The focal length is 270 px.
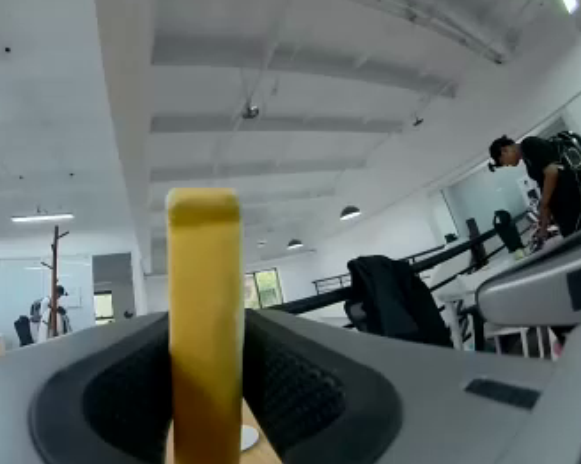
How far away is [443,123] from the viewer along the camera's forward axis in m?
6.098

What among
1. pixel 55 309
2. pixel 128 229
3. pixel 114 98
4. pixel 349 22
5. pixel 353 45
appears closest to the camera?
pixel 114 98

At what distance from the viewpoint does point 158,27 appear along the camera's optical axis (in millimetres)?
2033

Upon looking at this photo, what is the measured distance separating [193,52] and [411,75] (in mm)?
3805

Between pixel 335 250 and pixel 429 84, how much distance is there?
568.7cm

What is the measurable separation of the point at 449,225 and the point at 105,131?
8.244m

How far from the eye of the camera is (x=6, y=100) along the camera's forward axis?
183.9cm

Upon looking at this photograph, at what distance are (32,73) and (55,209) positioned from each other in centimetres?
416.0

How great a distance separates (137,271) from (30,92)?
4.671 metres

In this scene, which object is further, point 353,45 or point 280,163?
point 280,163

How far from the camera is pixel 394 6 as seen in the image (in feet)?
8.059

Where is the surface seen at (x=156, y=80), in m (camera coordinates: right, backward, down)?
(-1.632, -2.747, -1.935)

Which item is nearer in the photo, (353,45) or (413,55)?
(353,45)

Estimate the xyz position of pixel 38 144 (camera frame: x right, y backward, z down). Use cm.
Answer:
(-392.3, -283.3, -128.9)

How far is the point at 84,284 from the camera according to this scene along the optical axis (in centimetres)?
490.3

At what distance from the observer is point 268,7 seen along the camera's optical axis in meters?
2.273

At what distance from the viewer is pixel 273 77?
339.7cm

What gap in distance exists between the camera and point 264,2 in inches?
86.43

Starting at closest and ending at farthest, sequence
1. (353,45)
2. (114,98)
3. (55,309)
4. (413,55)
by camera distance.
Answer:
(114,98), (55,309), (353,45), (413,55)

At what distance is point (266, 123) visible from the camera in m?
4.481

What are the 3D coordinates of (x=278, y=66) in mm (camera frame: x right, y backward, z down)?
(-53, -3092, -2125)

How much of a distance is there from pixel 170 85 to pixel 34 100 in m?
1.895

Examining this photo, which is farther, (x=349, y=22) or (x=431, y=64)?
(x=431, y=64)
